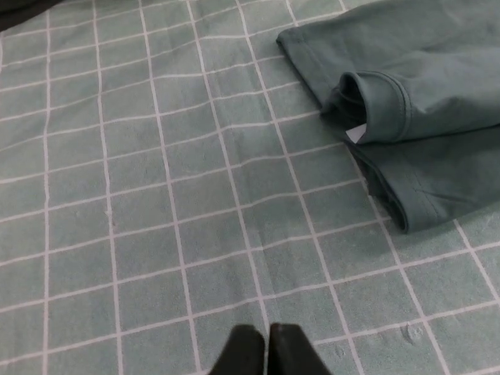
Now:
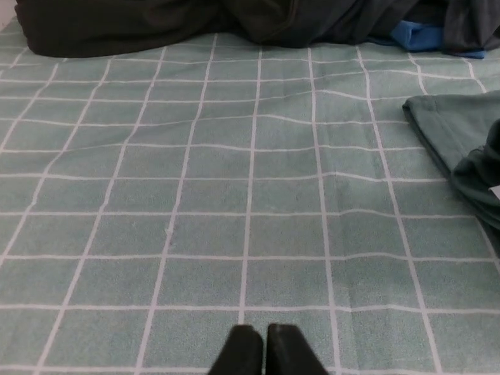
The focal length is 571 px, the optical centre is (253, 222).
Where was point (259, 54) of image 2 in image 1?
[139, 0]
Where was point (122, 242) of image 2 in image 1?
[74, 232]
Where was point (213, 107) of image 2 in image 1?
[111, 74]
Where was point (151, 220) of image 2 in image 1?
[91, 206]
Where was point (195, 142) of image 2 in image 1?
[106, 119]
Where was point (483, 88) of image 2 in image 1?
[342, 5]
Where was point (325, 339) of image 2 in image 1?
[247, 277]
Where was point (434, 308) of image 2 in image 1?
[321, 232]
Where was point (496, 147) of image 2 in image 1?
[346, 93]
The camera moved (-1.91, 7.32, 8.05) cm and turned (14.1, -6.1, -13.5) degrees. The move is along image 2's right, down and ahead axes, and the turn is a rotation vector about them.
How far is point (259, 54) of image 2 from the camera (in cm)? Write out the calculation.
Match in image 1: (139, 0)
Lens distortion: small
Corrected for the turn = (139, 0) rotated by (-14.1, 6.1, 13.5) degrees = (241, 139)
Shift in y = 139 - 54 = 85 px
Pixels from centre = 139 - 222 = -83 px
Depth = (focal length × move down - pixels from centre × move ahead) / shift = (571 × 7.32 - (-83) × 8.05) / 85 = (4179.72 - (-668.15)) / 85 = 4847.87 / 85 = 57.0 cm
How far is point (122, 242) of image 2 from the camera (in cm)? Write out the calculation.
Match in image 1: (74, 232)
Lens distortion: small
Corrected for the turn = (74, 232) rotated by (-14.1, 6.1, 13.5) degrees = (121, 337)
Shift in y = 337 - 242 = 95 px
Pixels from centre = 337 - 222 = 115 px
Depth = (focal length × move down - pixels from centre × move ahead) / shift = (571 × 7.32 - 115 × 8.05) / 95 = (4179.72 - 925.75) / 95 = 3253.97 / 95 = 34.3 cm
